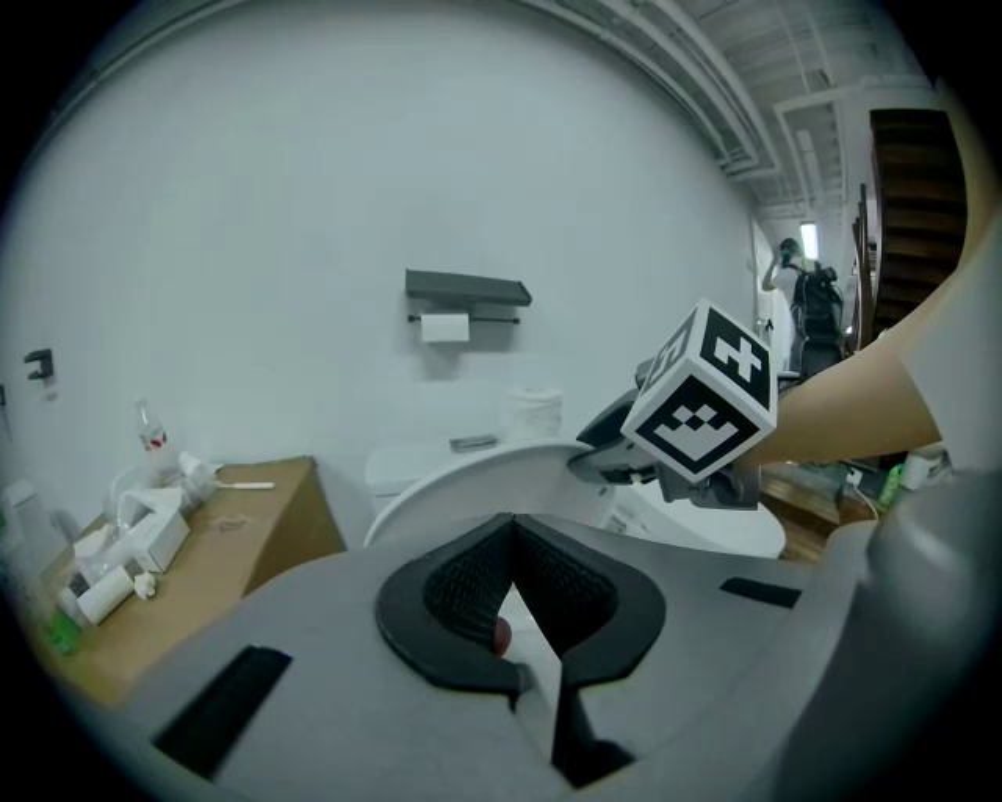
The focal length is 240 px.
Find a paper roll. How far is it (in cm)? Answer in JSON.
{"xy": [440, 326], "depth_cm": 49.0}
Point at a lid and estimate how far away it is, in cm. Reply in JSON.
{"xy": [395, 469], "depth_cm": 34.2}
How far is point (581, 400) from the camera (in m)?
0.788
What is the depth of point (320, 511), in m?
0.456
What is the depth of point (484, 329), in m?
0.602
